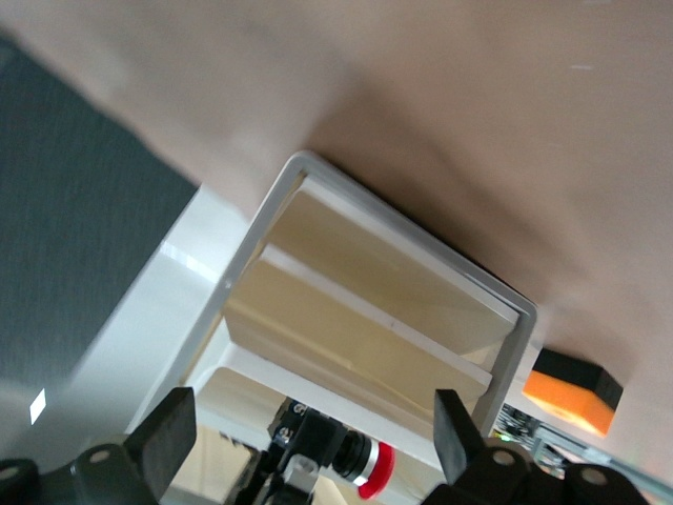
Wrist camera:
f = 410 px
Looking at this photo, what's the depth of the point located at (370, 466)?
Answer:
307 mm
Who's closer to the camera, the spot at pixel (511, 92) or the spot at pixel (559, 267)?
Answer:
the spot at pixel (511, 92)
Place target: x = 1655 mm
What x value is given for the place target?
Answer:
The place target's x value is 1655 mm.
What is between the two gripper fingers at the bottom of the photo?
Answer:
A device with a round end piece is between the gripper fingers.
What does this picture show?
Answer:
It is a tilted view past two dark gripper fingers of a pale, grey-rimmed object with light panels, a black device with a red end, and a two-coloured block on a plain surface.
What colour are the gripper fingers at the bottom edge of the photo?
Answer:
The gripper fingers are black.
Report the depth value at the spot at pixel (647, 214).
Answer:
199 mm
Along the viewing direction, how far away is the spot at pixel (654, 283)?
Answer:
251 mm
